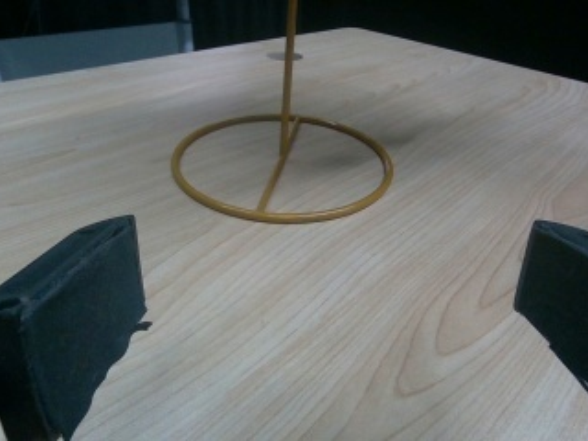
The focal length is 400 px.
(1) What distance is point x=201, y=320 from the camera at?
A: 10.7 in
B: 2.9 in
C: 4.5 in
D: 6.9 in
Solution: D
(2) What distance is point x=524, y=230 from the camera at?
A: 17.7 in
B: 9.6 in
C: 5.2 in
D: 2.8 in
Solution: B
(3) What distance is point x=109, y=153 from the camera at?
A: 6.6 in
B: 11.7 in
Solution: B
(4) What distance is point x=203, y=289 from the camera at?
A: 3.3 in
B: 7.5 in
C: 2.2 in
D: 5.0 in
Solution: B
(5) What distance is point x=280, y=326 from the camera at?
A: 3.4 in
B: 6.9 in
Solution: B
